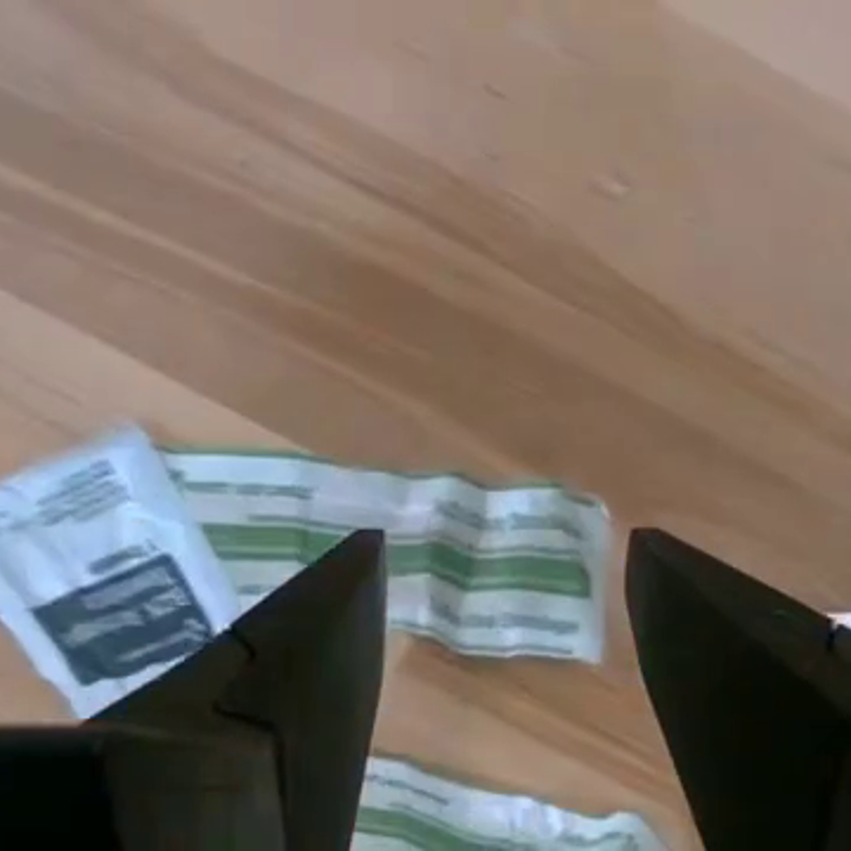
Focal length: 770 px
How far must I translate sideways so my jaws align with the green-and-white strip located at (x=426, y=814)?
Looks like 1.4 centimeters to the left.
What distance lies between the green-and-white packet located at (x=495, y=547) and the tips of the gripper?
That's about 3.1 centimeters.
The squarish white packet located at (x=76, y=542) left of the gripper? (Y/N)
Y
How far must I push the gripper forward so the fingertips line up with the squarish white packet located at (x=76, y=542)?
3.5 centimeters more.
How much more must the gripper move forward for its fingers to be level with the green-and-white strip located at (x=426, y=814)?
2.4 centimeters from the fingertips.
